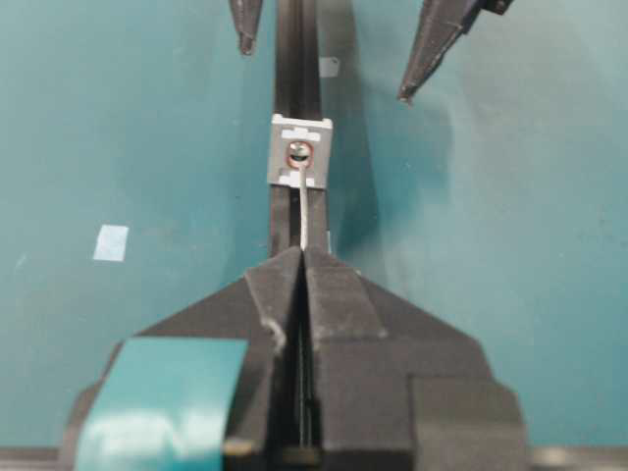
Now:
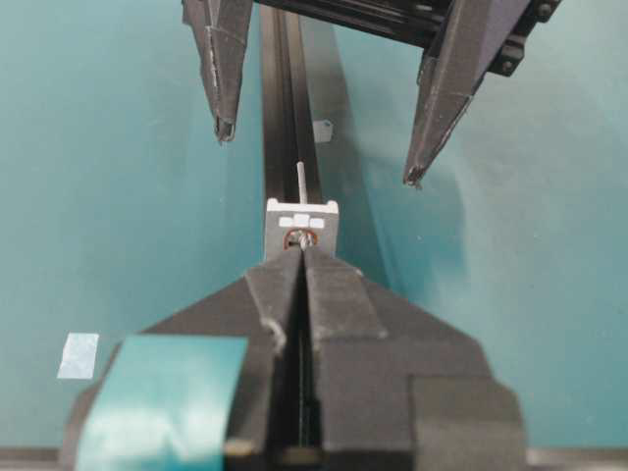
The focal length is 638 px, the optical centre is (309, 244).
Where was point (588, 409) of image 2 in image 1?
[538, 309]
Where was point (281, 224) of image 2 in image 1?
[283, 135]
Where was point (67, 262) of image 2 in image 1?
[100, 167]
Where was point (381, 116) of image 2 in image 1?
[385, 52]
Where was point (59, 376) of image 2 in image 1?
[94, 257]
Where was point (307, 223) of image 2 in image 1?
[306, 136]
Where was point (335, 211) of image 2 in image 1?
[329, 126]
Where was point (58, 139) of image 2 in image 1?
[92, 61]
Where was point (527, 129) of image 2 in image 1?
[520, 69]
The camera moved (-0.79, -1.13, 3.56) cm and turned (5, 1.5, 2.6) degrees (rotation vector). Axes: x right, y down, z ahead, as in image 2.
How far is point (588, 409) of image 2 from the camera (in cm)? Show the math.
Same point in image 1: (538, 309)
Lens distortion: small
Corrected for the turn = (538, 309) rotated by (-5, -1.5, -2.6) degrees = (526, 355)
Parallax in x = 526 - 588 = -62 px
Pixels from centre = 526 - 309 = 217 px
Depth = (focal length * move right - pixels from centre * move ahead) / parallax = (638 * (-0.79) - 217 * 3.56) / (-62) = (-504.02 - 772.52) / (-62) = -1276.54 / (-62) = 20.6 cm
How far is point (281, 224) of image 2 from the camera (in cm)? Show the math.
Same point in image 1: (283, 135)
Lens distortion: small
Corrected for the turn = (283, 135) rotated by (-5, -1.5, -2.6) degrees = (263, 193)
Parallax in y = 193 - 224 = -31 px
Pixels from centre = 193 - 244 = -51 px
Depth = (focal length * move down - pixels from centre * move ahead) / parallax = (638 * (-1.13) - (-51) * 3.56) / (-31) = (-720.94 - (-181.56)) / (-31) = -539.38 / (-31) = 17.4 cm
